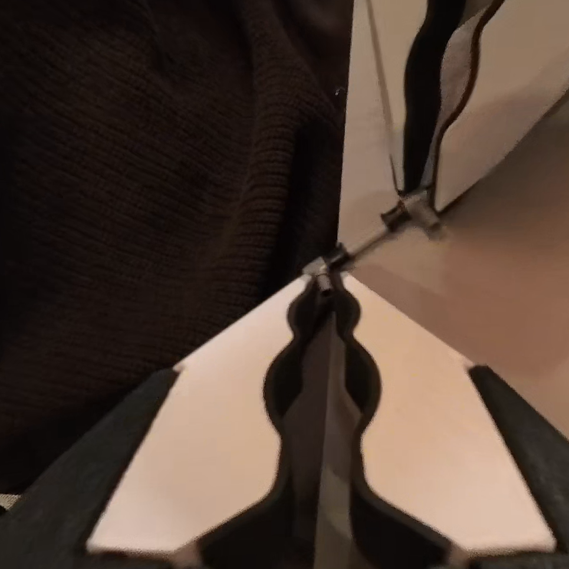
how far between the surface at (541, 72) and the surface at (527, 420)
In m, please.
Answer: approx. 0.074 metres
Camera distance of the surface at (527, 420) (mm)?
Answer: approx. 78 millimetres
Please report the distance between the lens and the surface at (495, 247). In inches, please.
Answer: approx. 5.4 inches
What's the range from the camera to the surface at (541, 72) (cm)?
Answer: approx. 10.1 centimetres
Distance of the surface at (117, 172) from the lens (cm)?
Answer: approx. 22.7 centimetres
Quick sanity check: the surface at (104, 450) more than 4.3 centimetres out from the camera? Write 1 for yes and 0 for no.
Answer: 1
